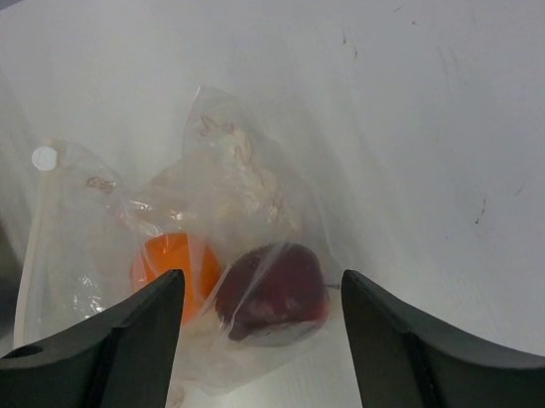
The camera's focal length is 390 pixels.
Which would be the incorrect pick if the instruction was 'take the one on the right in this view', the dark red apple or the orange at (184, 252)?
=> the orange
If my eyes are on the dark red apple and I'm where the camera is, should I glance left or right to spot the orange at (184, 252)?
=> left
